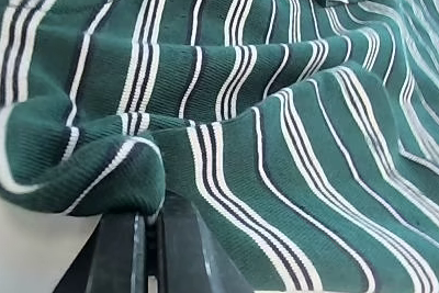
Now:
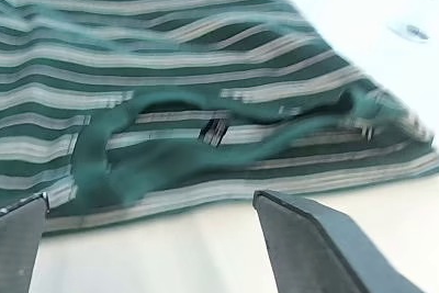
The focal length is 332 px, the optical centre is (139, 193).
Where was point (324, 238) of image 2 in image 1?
on the gripper
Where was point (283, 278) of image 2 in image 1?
on the gripper
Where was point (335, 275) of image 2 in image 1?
on the gripper
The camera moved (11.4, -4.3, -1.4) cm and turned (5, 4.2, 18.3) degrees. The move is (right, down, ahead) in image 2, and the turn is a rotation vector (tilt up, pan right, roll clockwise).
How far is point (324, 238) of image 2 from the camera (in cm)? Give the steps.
Match in image 1: it moves with the camera, so can't triangulate
Estimated depth ≈ 6.5 cm
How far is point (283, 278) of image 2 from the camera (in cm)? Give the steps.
Match in image 1: it moves with the camera, so can't triangulate
Estimated depth ≈ 8.4 cm
